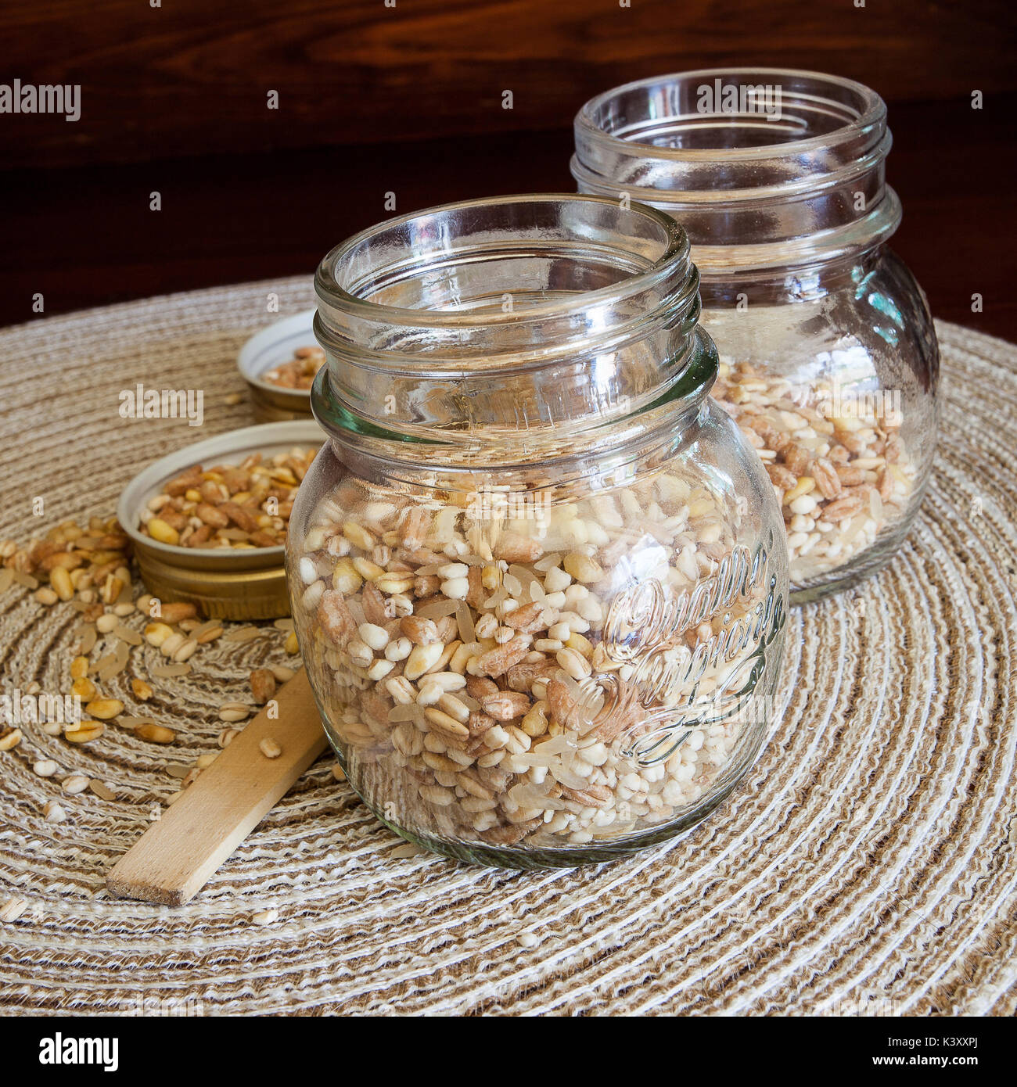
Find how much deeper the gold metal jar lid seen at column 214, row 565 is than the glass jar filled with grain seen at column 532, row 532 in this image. About 10.8 cm
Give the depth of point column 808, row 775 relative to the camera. About 40.3 cm
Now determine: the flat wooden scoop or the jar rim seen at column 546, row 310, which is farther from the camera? The flat wooden scoop
